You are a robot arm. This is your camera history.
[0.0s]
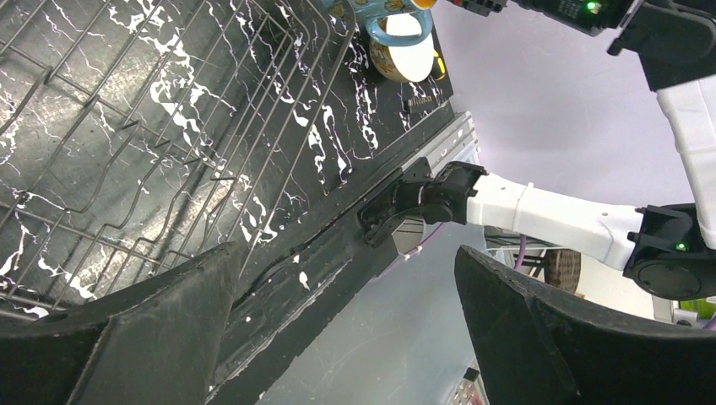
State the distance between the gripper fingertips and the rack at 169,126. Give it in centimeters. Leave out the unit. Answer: 30.7
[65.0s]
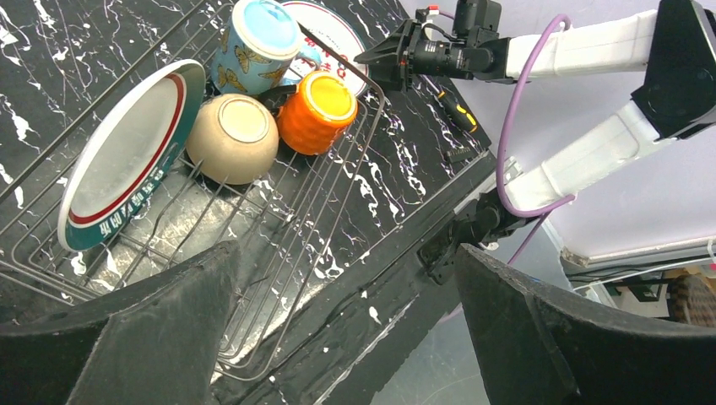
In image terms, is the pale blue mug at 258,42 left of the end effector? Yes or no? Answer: yes
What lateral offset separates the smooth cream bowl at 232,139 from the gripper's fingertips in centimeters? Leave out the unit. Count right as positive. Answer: -13.1
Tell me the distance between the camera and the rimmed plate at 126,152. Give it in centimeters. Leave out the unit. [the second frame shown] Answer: 34.8
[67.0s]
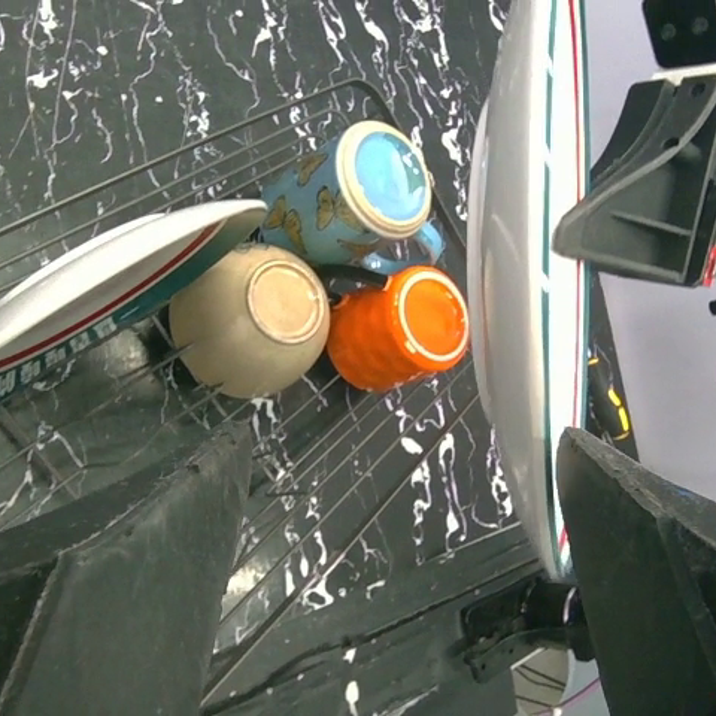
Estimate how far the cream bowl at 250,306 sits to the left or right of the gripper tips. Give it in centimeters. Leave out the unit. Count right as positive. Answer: -10.1
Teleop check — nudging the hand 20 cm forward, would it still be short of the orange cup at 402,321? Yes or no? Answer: yes
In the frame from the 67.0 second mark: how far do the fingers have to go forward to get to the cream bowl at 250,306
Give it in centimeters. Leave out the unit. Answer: 21.3
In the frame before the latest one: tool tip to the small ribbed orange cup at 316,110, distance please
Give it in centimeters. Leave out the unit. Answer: 33.1
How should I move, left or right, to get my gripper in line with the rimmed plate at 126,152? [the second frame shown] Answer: left
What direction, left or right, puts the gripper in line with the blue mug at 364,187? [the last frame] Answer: left
